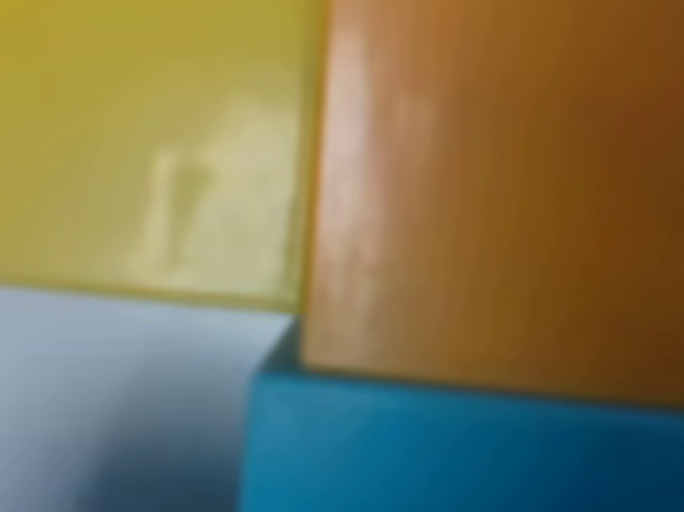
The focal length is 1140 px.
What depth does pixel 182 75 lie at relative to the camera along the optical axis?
0.293 feet

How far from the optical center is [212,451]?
12.1 centimetres

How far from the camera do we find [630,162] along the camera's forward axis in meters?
0.09

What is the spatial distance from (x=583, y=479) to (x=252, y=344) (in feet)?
0.14

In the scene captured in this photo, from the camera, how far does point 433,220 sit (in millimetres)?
88

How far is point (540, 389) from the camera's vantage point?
89 mm

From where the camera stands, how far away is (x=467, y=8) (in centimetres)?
8.5

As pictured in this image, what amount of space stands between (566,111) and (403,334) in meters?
0.02

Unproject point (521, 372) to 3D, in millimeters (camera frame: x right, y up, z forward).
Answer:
(14, -9, 89)

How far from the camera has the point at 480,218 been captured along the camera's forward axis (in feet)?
0.29

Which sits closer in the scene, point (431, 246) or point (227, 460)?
point (431, 246)

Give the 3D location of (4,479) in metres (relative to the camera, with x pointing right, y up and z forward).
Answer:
(-0.036, -0.024, 0.123)

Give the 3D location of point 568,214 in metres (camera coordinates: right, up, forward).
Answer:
(0.017, 0.003, 0.087)

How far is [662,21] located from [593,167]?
0.01 meters

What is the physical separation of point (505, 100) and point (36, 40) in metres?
0.04

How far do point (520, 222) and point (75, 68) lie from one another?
36 mm

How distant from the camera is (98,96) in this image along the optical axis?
9.0 centimetres

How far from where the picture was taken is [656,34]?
0.278 ft

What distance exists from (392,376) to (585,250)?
18 millimetres

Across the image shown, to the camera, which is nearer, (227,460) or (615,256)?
(615,256)
